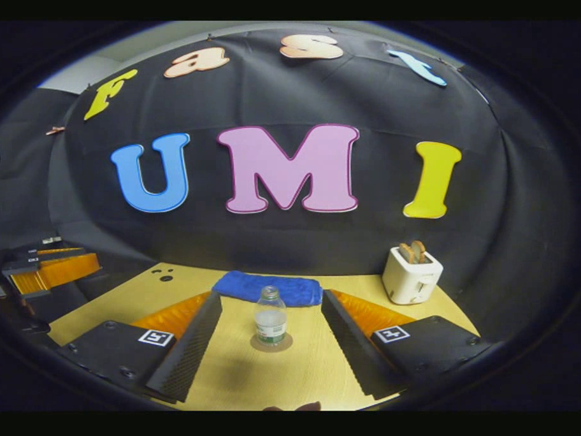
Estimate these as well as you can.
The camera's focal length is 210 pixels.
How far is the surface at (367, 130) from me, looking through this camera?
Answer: 59.2 cm from the camera.
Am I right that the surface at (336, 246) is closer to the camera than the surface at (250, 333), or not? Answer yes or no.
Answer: No.
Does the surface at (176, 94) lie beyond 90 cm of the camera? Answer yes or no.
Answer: No.
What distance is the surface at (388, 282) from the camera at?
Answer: 65.7 cm or so.
